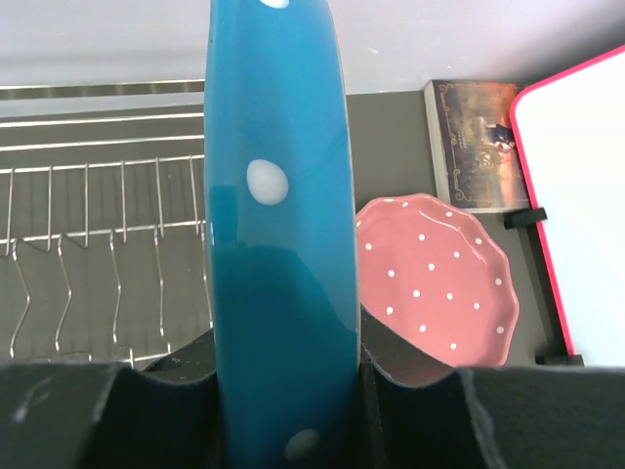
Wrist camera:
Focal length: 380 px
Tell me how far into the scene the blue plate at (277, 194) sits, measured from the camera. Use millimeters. 69 mm
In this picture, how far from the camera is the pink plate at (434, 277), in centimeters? 37.2 cm
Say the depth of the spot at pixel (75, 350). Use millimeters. 320 mm
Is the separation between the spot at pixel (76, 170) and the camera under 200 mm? No
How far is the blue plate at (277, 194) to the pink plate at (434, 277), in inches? 13.0 in
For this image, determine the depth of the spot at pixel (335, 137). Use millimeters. 73 mm
